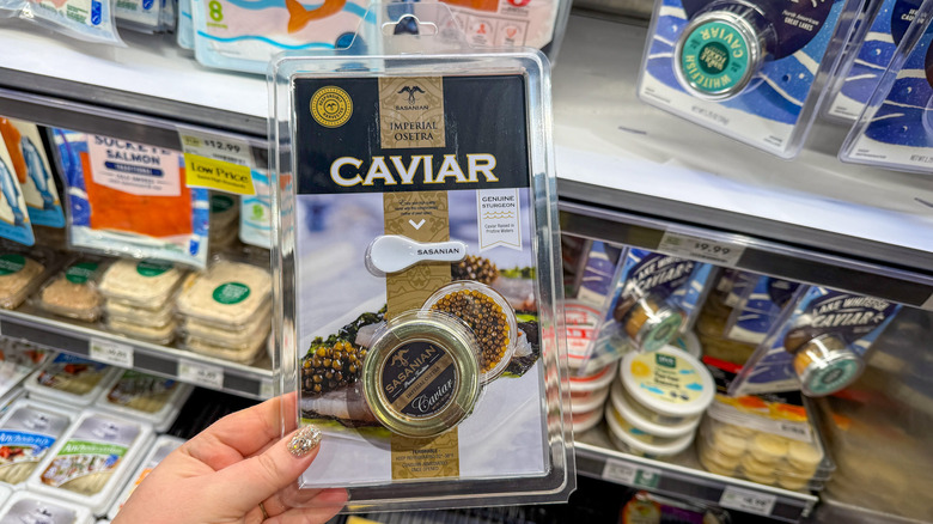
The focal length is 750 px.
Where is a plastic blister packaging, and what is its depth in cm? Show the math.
Position in the image: (816, 343)
Opposite edges: (731, 394), (890, 302)
Size in pixels = sqrt((890 - 731)**2 + (394 - 302)**2) = 184 px
Physical size ~ 14.2 cm
Depth = focal length * physical size / size in pixels = 750 * 14.2 / 184 = 57.9 cm
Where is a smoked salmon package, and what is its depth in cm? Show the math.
Position in the image: (132, 200)
Opposite edges: (55, 141), (206, 248)
Size in pixels = sqrt((206 - 55)**2 + (248 - 141)**2) = 185 px
Physical size ~ 16.3 cm
Depth = focal length * physical size / size in pixels = 750 * 16.3 / 185 = 66.1 cm
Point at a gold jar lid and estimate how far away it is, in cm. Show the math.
Position in the image: (421, 373)
Opposite edges: (406, 436), (439, 312)
Size in pixels = sqrt((439 - 406)**2 + (436 - 312)**2) = 128 px
Physical size ~ 6.9 cm
Depth = focal length * physical size / size in pixels = 750 * 6.9 / 128 = 40.4 cm
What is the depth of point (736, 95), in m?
0.472
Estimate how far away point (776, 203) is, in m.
0.471
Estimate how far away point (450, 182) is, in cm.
40.0
